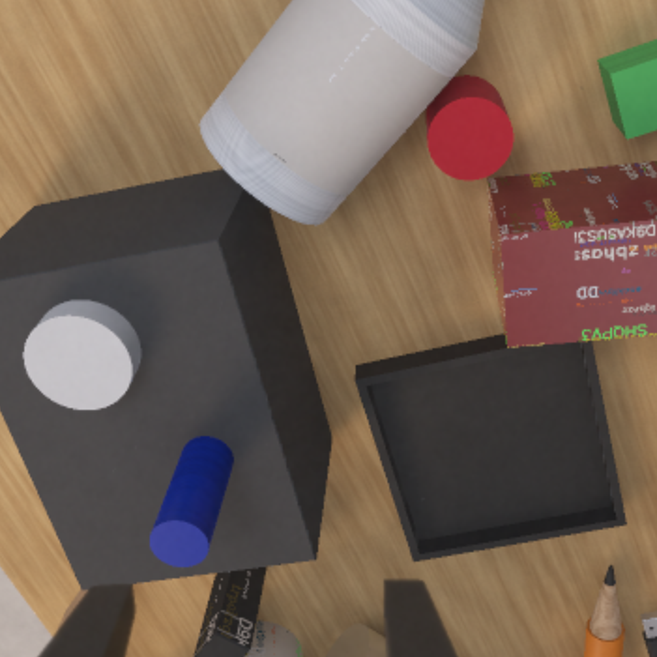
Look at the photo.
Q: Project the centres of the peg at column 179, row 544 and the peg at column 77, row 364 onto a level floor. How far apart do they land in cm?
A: 5.7
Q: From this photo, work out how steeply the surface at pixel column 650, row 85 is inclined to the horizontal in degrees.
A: 0
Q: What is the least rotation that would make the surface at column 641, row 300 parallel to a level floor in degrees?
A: 0
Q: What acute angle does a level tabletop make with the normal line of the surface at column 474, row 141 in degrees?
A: 90
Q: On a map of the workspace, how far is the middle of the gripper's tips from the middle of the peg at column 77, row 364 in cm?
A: 11.6
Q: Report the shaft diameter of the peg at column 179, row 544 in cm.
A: 1.8
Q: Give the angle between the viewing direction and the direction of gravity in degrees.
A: 29
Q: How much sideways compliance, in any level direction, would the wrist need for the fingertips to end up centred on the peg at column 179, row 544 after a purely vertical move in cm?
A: 12.9
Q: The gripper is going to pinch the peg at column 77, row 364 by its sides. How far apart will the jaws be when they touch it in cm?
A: 3.5
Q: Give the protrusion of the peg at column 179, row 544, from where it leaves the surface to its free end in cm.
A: 4.4
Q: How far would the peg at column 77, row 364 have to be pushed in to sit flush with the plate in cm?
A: 1.1
